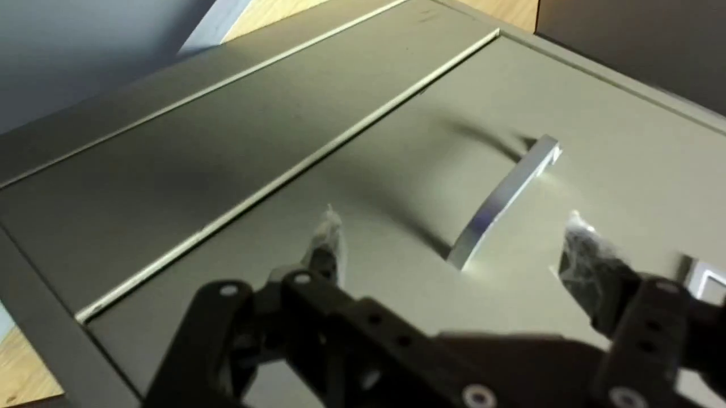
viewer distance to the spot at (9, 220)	19.6 cm.
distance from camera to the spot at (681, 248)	21.9 cm.
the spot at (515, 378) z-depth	8.3 cm.
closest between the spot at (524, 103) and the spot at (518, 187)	The spot at (518, 187).
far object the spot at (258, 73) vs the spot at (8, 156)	The spot at (258, 73).
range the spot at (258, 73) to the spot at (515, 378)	25.8 cm.
